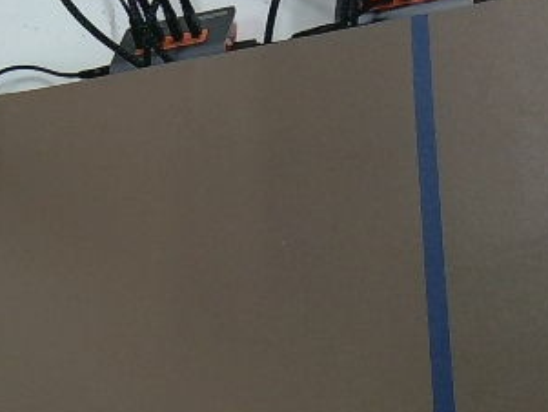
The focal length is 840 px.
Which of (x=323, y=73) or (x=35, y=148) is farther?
(x=35, y=148)

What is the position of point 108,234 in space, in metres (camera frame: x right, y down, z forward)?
(-0.098, 0.017, 0.495)

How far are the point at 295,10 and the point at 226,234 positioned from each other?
0.814ft

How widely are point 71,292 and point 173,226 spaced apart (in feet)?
0.234

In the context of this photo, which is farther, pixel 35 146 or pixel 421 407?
pixel 35 146

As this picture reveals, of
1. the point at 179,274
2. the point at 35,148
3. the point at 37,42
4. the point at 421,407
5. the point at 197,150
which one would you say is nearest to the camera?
the point at 421,407

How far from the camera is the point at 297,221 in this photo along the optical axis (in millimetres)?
463

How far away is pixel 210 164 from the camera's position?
1.624 feet

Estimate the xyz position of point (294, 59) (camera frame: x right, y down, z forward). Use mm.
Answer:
(12, -87, 509)

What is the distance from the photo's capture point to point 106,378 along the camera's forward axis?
0.456 m

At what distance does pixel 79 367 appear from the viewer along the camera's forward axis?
0.463 metres

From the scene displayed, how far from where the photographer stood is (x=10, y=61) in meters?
0.725

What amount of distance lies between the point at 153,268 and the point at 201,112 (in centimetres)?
10.2

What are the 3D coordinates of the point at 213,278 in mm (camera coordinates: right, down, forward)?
(-33, 40, 463)

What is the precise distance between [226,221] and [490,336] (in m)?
0.158

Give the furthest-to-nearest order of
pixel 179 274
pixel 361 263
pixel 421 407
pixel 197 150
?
pixel 197 150, pixel 179 274, pixel 361 263, pixel 421 407

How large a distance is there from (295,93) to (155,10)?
173 mm

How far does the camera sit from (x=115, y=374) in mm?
455

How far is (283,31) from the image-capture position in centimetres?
64.7

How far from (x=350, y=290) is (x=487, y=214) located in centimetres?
8.0

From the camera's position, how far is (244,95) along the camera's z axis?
0.509 meters

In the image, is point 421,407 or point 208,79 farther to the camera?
point 208,79

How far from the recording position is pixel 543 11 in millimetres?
474
